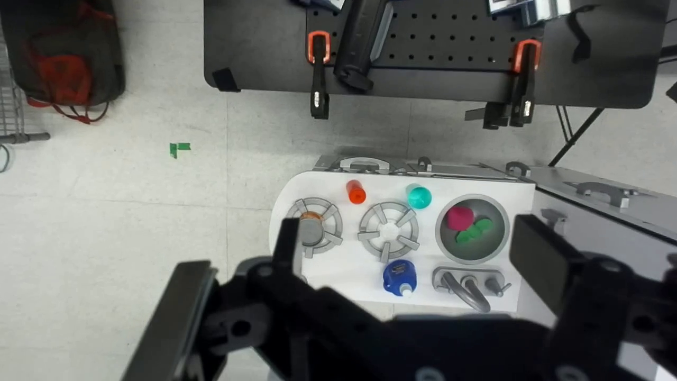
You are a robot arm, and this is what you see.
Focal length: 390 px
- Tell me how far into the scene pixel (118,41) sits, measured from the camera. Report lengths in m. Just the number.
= 1.259
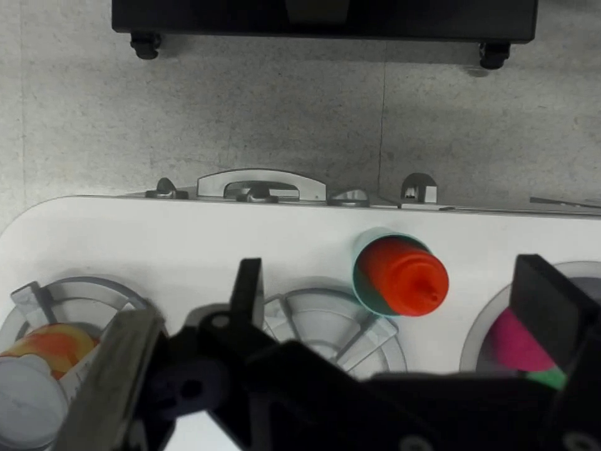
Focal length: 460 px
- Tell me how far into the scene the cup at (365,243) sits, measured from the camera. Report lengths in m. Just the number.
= 0.308
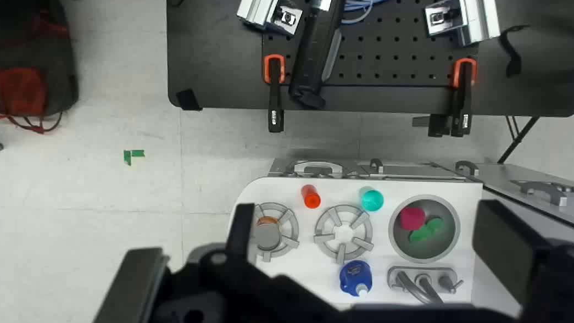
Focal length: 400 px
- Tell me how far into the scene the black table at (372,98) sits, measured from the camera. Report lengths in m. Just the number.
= 0.599
